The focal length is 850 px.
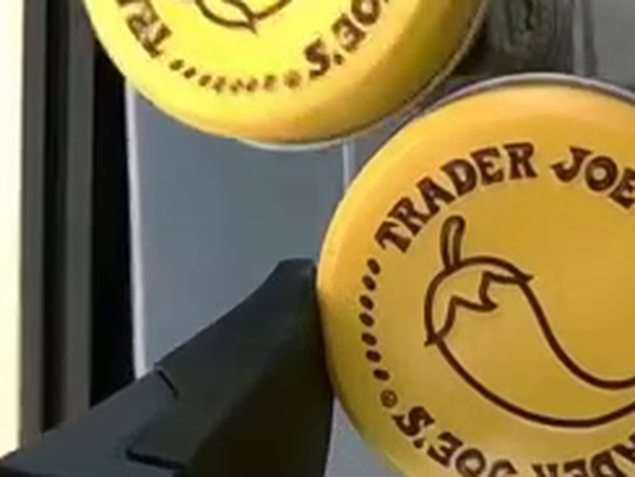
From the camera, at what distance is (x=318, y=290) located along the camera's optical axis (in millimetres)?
92

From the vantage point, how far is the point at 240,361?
0.078 metres

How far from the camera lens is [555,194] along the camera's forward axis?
3.08 inches

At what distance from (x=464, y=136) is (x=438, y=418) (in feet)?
0.094

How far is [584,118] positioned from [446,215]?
0.053 feet

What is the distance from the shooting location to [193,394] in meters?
0.073

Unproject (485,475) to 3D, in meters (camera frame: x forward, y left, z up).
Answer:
(0.086, -0.017, -0.024)

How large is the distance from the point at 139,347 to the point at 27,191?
0.160 ft

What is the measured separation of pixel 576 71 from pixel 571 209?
0.116 metres

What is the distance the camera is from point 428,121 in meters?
0.083

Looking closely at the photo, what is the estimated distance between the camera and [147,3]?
8.3cm

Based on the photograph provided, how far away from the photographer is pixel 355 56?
0.253 feet

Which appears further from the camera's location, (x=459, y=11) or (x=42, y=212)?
(x=42, y=212)

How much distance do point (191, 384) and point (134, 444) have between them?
10 millimetres

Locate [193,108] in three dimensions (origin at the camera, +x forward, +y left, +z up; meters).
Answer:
(0.083, 0.011, 0.013)

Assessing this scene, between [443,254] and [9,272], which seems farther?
[9,272]

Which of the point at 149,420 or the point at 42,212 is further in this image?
the point at 42,212

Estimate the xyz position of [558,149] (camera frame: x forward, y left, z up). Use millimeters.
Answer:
(77, -23, 8)

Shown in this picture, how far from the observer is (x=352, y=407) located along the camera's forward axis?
0.293 feet

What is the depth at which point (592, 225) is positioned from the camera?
7.8 cm

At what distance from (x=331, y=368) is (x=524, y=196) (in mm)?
27
